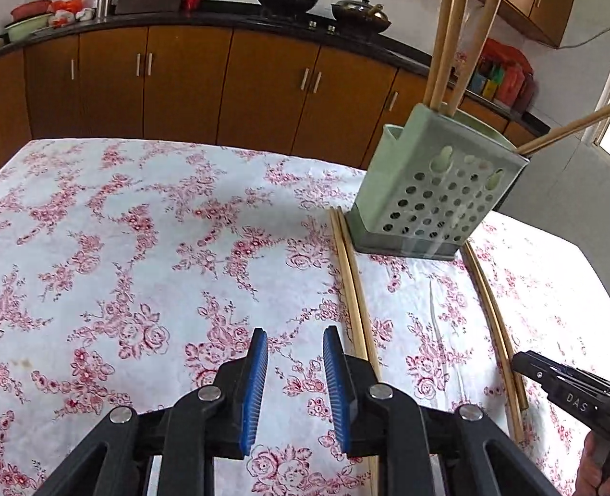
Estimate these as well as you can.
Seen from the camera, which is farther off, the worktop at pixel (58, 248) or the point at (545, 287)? point at (545, 287)
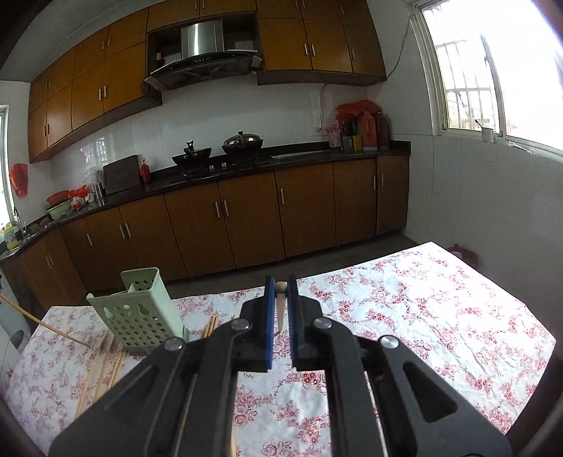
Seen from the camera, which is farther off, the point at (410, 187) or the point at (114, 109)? point at (410, 187)
